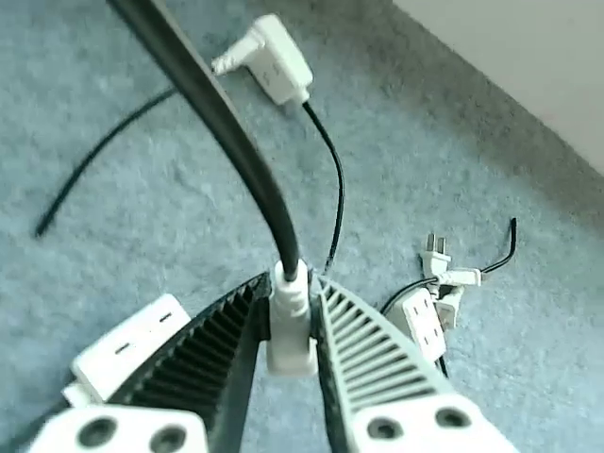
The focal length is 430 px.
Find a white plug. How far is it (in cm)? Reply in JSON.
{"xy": [267, 49], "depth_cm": 25.7}
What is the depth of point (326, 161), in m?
0.30
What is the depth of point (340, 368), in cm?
8.9
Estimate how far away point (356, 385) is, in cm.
8.5
